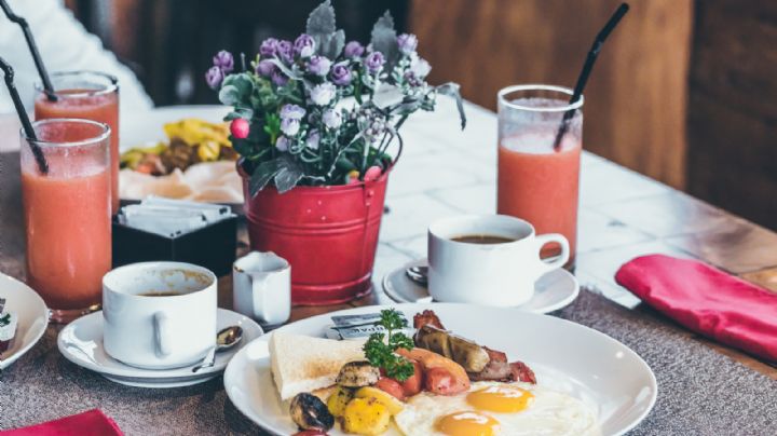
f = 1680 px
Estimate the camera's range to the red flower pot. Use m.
1.4
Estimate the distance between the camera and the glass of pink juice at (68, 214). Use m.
1.3
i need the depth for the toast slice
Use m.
1.2
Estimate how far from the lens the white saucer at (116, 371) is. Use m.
1.2
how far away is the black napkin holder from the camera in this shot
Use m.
1.4
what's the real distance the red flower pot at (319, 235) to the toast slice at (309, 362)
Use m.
0.2
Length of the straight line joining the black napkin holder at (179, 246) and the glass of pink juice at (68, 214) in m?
0.1
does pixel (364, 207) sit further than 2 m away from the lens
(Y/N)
N.
